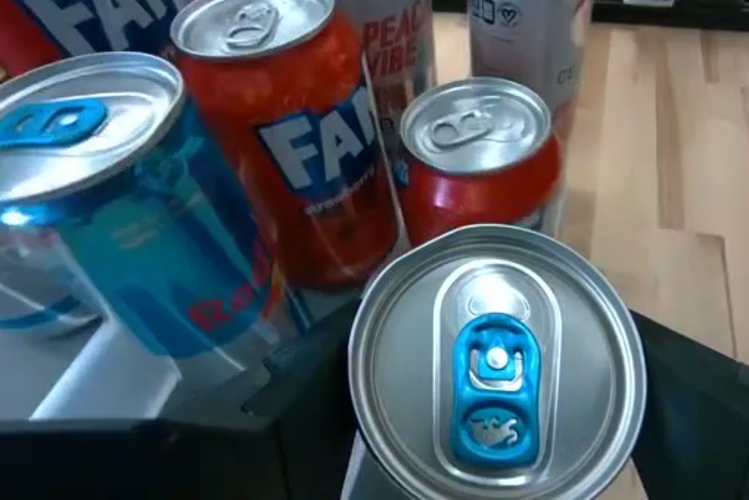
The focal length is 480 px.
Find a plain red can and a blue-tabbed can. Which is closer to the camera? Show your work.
Plain red can: pixel (479, 155), depth ≈ 16.0 cm
Blue-tabbed can: pixel (497, 360), depth ≈ 7.9 cm
Depths: 7.9 < 16.0
Answer: blue-tabbed can
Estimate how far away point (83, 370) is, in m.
0.173
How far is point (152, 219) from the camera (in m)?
0.107
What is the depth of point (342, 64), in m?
0.157
